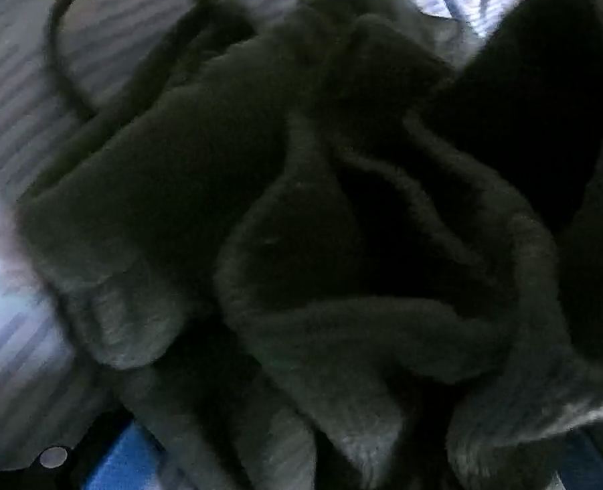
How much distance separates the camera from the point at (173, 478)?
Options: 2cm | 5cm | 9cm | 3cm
9cm
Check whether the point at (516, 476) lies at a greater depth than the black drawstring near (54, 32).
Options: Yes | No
No
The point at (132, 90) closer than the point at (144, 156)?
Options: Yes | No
No
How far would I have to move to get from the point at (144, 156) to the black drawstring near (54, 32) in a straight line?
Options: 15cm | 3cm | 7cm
7cm
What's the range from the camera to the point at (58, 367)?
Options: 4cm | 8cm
8cm
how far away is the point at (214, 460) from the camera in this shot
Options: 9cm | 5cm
9cm
